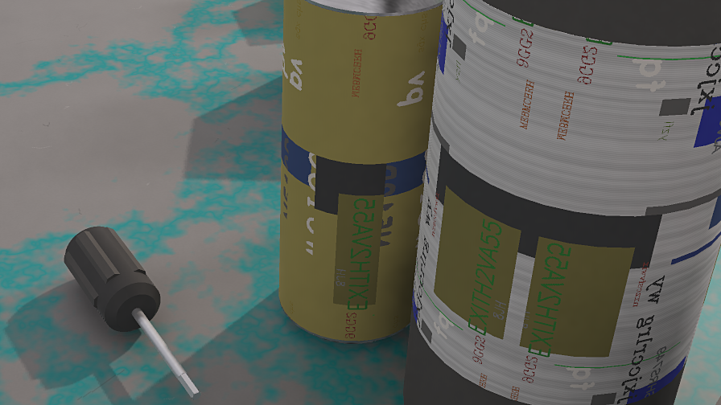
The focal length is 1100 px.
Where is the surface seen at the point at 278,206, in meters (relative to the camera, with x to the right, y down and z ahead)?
(-0.035, 0.002, 0.463)

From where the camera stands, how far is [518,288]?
297 mm

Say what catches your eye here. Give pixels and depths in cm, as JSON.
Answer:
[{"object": "screwdriver", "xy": [120, 289], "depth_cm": 37.9}]

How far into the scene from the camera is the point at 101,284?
385 mm

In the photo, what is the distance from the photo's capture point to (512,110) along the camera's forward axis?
0.272m

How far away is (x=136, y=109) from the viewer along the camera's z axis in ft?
1.719

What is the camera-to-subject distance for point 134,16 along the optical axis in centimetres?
60.9

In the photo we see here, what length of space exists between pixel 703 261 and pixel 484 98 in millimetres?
79

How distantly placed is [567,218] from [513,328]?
0.041 m

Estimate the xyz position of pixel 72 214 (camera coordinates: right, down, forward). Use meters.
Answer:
(-0.118, 0.005, 0.451)

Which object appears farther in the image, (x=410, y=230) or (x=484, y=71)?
(x=410, y=230)

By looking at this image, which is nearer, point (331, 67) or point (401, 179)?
point (331, 67)

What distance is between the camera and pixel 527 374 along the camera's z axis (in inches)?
12.25

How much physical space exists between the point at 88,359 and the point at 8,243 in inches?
3.07

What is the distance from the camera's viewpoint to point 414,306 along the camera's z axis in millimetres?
344

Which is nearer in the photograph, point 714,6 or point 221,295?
point 714,6

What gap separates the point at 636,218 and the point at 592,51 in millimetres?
49

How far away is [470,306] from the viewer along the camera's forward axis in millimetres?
311
